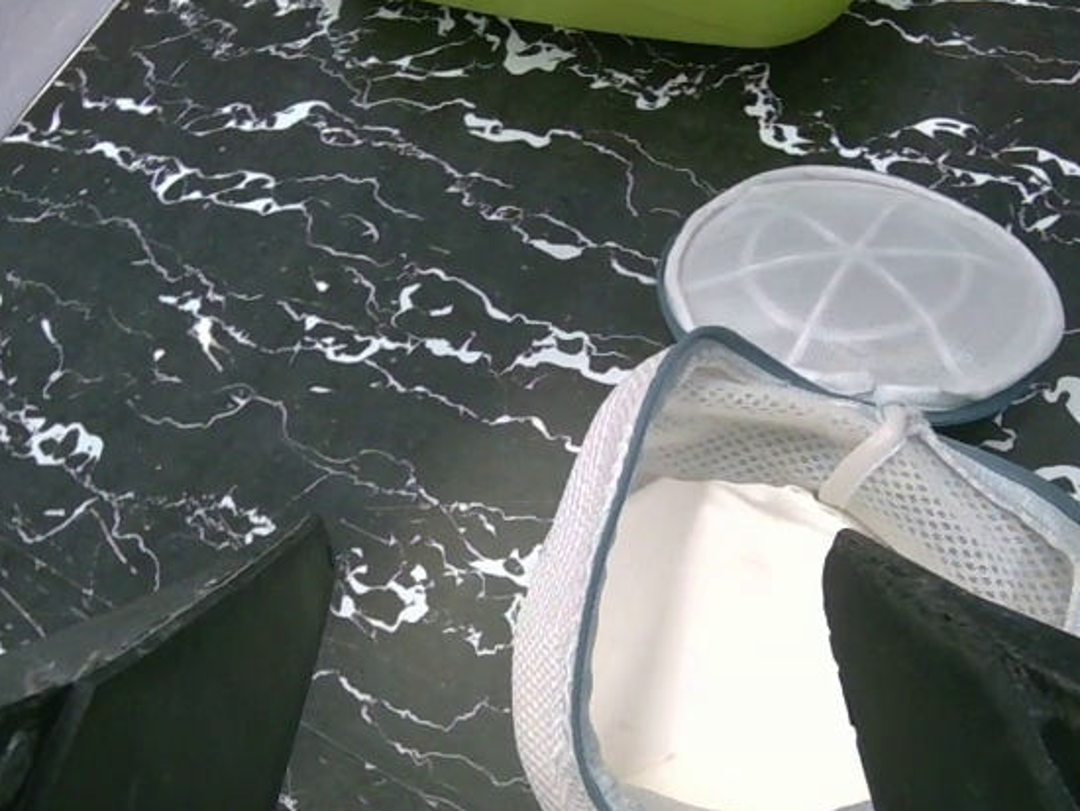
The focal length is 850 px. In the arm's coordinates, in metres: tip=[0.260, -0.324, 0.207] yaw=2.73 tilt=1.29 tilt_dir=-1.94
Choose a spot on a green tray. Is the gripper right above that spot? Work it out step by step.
Green tray: pixel (753, 6)
Going straight down, the gripper lands at: (632, 675)
Gap right in the picture ≈ 0.061 m
Gap up in the picture ≈ 0.307 m
Picture right, in the arm's axes = (cos(yaw), sin(yaw)) = (cos(2.73), sin(2.73)) = (-0.916, 0.400)
Picture up, in the arm's axes = (-sin(yaw), cos(yaw)) = (-0.400, -0.916)
Move = gap right · picture right + gap up · picture up = 0.061 · (-0.916, 0.400) + 0.307 · (-0.400, -0.916) = (-0.179, -0.257) m
New position = tip + move = (0.260, -0.324) + (-0.179, -0.257) = (0.081, -0.581) m
Length of the move = √((-0.179)² + (-0.257)²) = 0.313 m
Lined up (within 0.02 m)? 0.313 ≥ 0.02, so no
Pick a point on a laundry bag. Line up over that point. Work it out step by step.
Laundry bag: pixel (965, 525)
Going straight down, the gripper lands at: (632, 675)
Gap right in the picture ≈ 0.105 m
Gap up in the picture ≈ 0.039 m
Picture right, in the arm's axes = (cos(yaw), sin(yaw)) = (cos(2.73), sin(2.73)) = (-0.916, 0.400)
Picture up, in the arm's axes = (-sin(yaw), cos(yaw)) = (-0.400, -0.916)
Move = gap right · picture right + gap up · picture up = 0.105 · (-0.916, 0.400) + 0.039 · (-0.400, -0.916) = (-0.112, 0.006) m
New position = tip + move = (0.260, -0.324) + (-0.112, 0.006) = (0.148, -0.318) m
Length of the move = √((-0.112)² + 0.006²) = 0.112 m
Lined up to begin with (within 0.02 m)? 0.112 ≥ 0.02, so no
